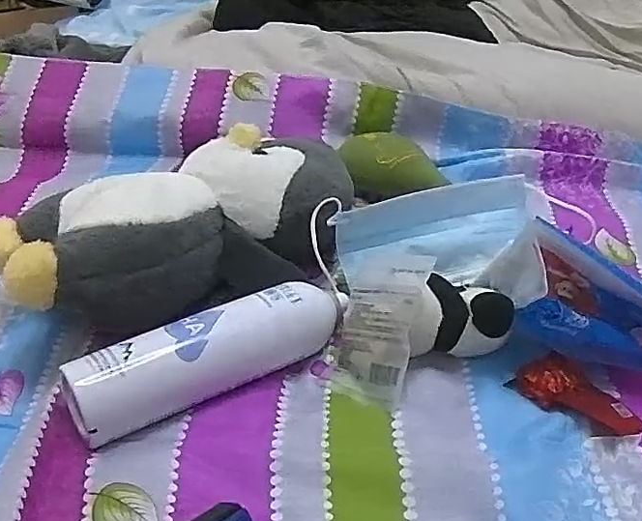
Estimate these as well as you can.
Is the point at (81, 123) further back in the scene than the point at (189, 388)?
Yes

dist the point at (13, 150) to the point at (370, 14)? Use mm. Use a full sentence.
The actual distance between the point at (13, 150) and the point at (370, 14) is close to 593 mm.

How much distance separates the camera from the point at (179, 287)? Use mm. Use a full sentence.
By my estimate, the point at (179, 287) is 540 mm from the camera.

Tell me which of the point at (370, 14) and the point at (483, 432) is more distant from the lens. Use a full sentence.
Between the point at (370, 14) and the point at (483, 432), the greater distance from the camera belongs to the point at (370, 14).

Range to the point at (383, 113)? Use mm. Use a full sentence.
The point at (383, 113) lies at roughly 846 mm from the camera.

Find the distance between the point at (13, 150) and the camera. Use mm. Use a full sentence.
Along the camera's viewing axis, the point at (13, 150) is 876 mm out.

How far is the point at (383, 113) away from the point at (189, 388)? Use mm. Use a full sentence.
The distance from the point at (383, 113) to the point at (189, 388) is 470 mm.

